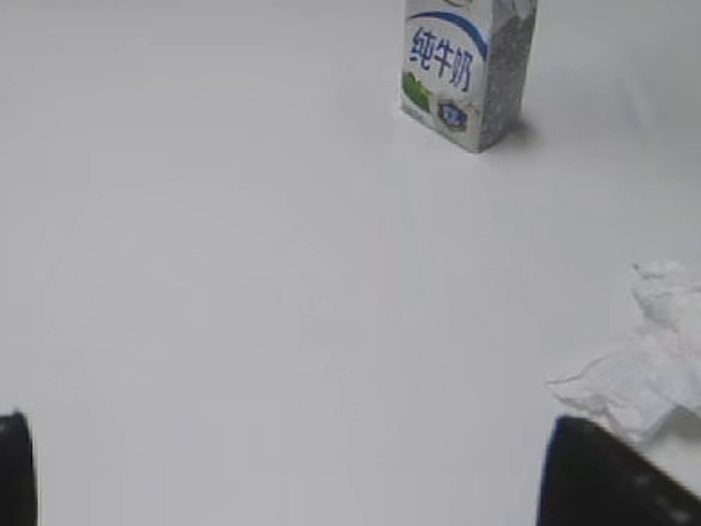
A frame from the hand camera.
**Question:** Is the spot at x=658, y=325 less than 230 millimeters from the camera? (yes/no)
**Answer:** no

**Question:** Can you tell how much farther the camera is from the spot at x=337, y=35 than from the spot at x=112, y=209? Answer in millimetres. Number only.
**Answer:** 114

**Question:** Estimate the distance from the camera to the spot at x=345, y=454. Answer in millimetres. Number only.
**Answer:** 389

